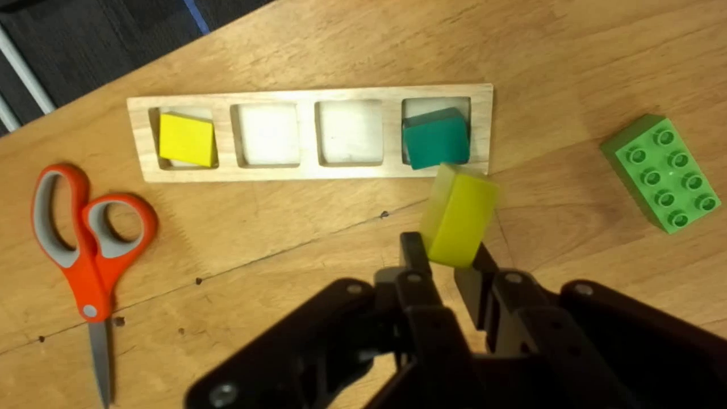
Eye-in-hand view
If the yellow block at pixel 463,219 stays put, which way does the wooden tray at pixel 307,136 go to reach it, right or left?
Right
To reach the teal-green block at pixel 436,139 in this image, which way should the yellow block at pixel 463,219 go vertically?
Up
which direction does the teal-green block at pixel 436,139 need to be dragged to reach the wooden tray at pixel 307,136, right or left?
Left
So to get the teal-green block at pixel 436,139 to the yellow block at pixel 463,219, are we moving it closer to the camera or farther from the camera?
Closer
Seen from the wrist camera, is moving the green studded brick at pixel 664,173 toward the wooden tray at pixel 307,136 a move to the right or to the left?
Left
The wooden tray at pixel 307,136 stays put; to reach it, must the yellow block at pixel 463,219 move farther from the camera or closer to it?
Farther
does moving the green studded brick at pixel 664,173 to the yellow block at pixel 463,219 mean bringing it closer to the camera or farther from the camera?
Closer
